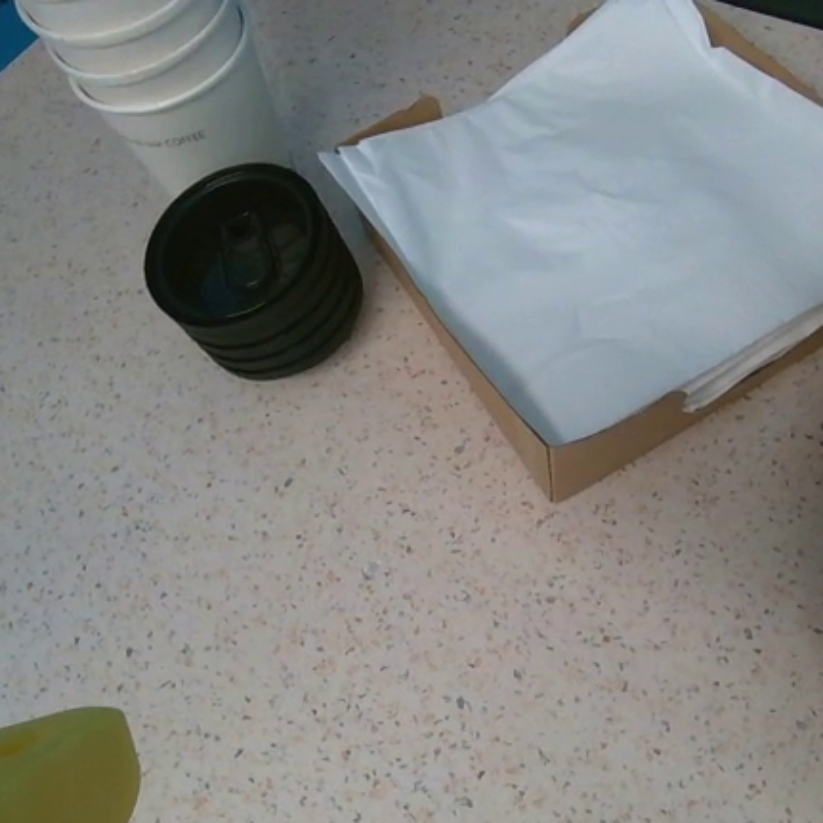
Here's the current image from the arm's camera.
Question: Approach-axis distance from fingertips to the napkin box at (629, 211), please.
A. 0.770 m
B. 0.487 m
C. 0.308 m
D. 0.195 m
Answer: C

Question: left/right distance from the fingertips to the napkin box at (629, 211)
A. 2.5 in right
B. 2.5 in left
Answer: A

